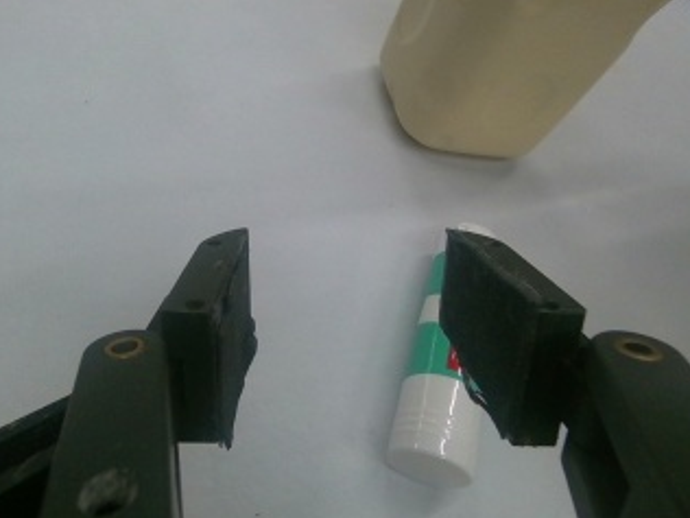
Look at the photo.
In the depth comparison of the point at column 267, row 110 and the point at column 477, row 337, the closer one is the point at column 477, row 337.
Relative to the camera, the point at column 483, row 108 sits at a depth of 22.4 cm.
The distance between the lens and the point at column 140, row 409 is 5.6 cm.
